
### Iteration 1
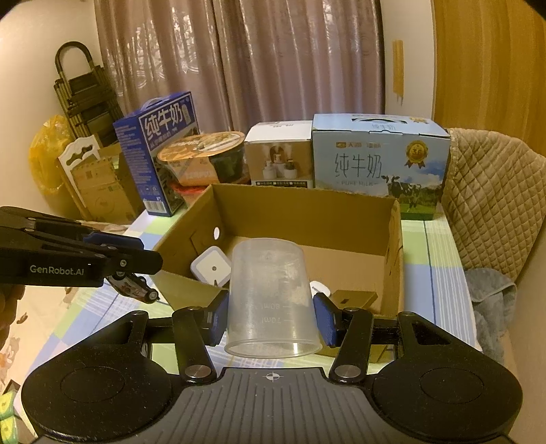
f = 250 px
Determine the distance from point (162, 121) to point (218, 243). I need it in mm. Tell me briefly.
The distance from point (162, 121) to point (218, 243) is 330 mm.


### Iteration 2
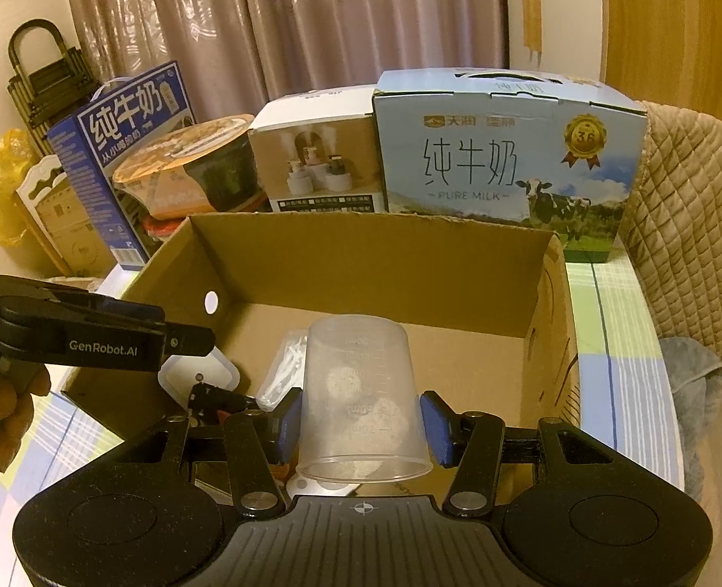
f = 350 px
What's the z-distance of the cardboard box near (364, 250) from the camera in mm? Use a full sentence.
The z-distance from the camera to the cardboard box near (364, 250) is 292 mm.

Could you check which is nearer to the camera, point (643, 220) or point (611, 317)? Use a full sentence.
Of point (611, 317) and point (643, 220), the one nearer the lens is point (611, 317).

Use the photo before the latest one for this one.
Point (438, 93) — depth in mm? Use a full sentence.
As far as I can tell, point (438, 93) is 423 mm from the camera.


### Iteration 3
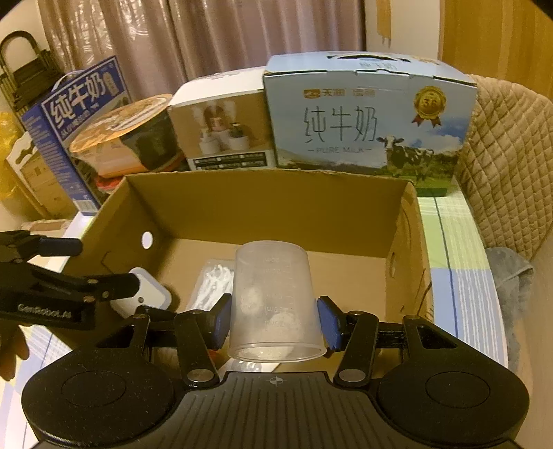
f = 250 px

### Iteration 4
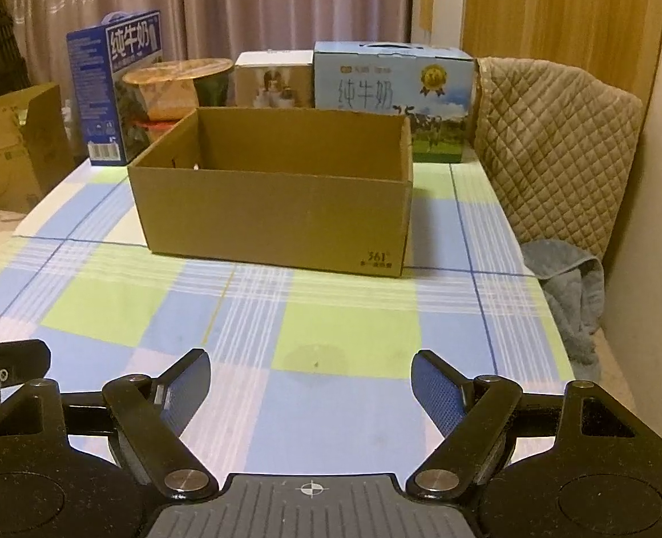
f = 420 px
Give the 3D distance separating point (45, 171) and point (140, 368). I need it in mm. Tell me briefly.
As the crow flies, point (45, 171) to point (140, 368) is 1169 mm.

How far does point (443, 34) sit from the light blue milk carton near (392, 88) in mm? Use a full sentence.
The real-world distance between the light blue milk carton near (392, 88) and point (443, 34) is approximately 373 mm.

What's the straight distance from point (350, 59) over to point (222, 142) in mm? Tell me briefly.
Point (350, 59) and point (222, 142) are 246 mm apart.

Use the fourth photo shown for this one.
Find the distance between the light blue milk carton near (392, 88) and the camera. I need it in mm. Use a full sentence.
Along the camera's viewing axis, the light blue milk carton near (392, 88) is 661 mm out.

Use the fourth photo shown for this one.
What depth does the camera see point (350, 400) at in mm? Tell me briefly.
Along the camera's viewing axis, point (350, 400) is 371 mm out.

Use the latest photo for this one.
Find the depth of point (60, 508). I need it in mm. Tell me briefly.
Point (60, 508) lies at roughly 44 mm from the camera.

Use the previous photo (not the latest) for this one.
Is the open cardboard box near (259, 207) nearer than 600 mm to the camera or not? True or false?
true

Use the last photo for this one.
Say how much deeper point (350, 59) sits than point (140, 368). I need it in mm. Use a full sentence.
The front-to-back separation from point (140, 368) back to point (350, 59) is 241 mm.

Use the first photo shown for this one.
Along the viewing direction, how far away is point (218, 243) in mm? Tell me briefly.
The camera sees point (218, 243) at a depth of 513 mm.

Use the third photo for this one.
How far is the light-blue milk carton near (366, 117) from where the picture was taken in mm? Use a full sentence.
The light-blue milk carton near (366, 117) lies at roughly 271 mm from the camera.

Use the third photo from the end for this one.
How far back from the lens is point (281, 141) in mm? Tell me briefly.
Point (281, 141) lies at roughly 328 mm from the camera.

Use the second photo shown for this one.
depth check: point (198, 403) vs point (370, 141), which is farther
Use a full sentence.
Measured from the camera, the farther of point (198, 403) and point (370, 141) is point (370, 141).

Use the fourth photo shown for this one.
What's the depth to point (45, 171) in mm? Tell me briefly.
Along the camera's viewing axis, point (45, 171) is 1169 mm out.

